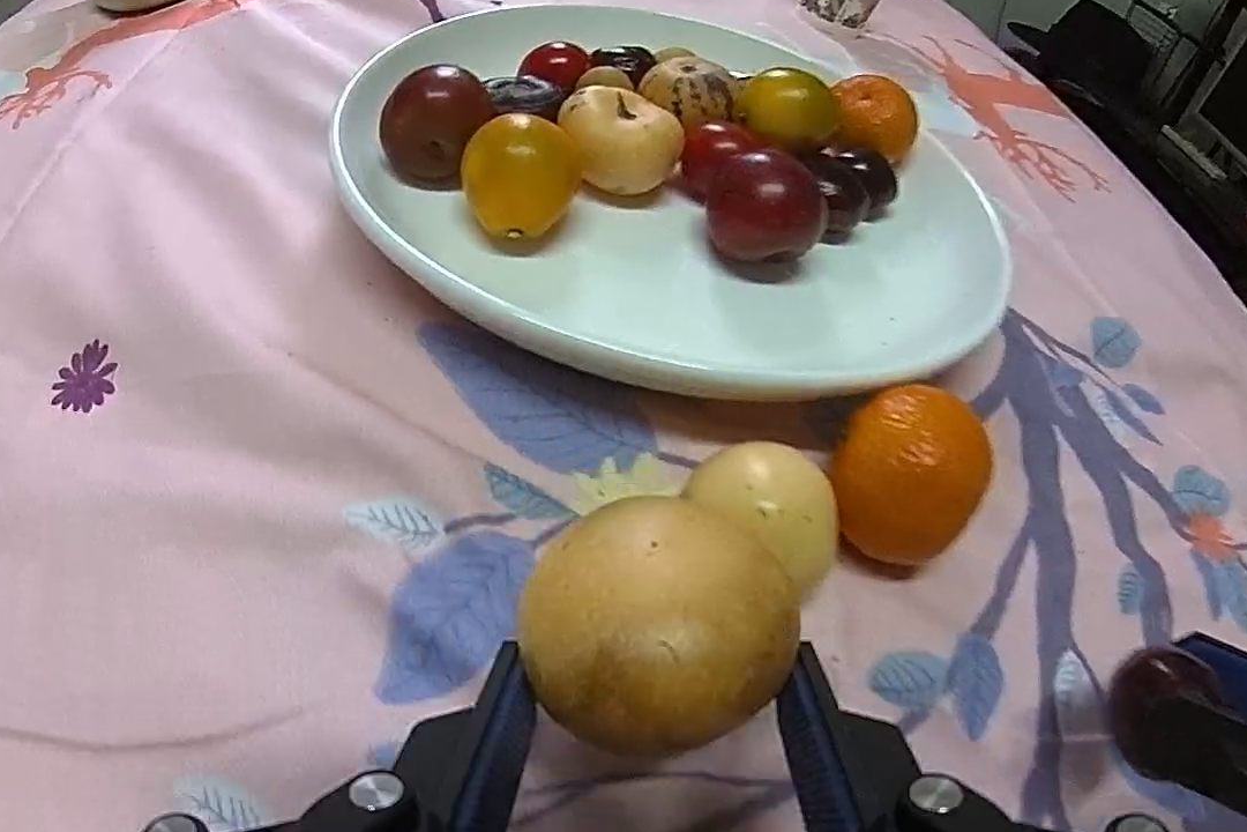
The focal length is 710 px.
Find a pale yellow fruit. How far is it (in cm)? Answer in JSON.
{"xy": [770, 502], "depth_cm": 14.9}
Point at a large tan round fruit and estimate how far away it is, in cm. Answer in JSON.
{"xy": [661, 623], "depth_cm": 10.1}
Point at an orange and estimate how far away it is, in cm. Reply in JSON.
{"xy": [911, 475], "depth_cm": 16.2}
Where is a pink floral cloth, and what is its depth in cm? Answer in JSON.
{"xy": [135, 496], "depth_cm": 14.5}
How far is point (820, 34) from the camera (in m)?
0.430
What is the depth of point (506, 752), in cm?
9.5
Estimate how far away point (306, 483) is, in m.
0.159
